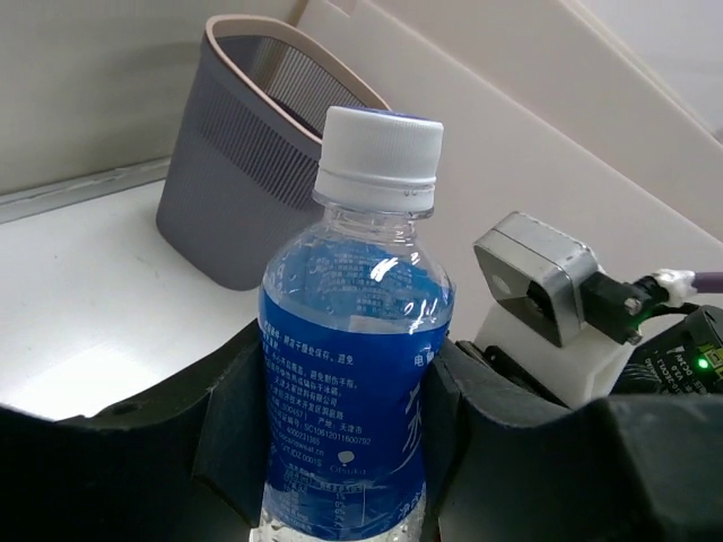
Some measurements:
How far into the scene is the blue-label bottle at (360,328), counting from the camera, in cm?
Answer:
10.0 cm
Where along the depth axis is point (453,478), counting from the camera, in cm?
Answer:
8.6 cm
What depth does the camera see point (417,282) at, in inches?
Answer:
4.3 in
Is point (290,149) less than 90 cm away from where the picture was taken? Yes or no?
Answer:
yes
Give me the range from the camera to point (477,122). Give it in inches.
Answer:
28.3 in
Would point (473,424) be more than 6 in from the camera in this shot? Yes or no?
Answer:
no
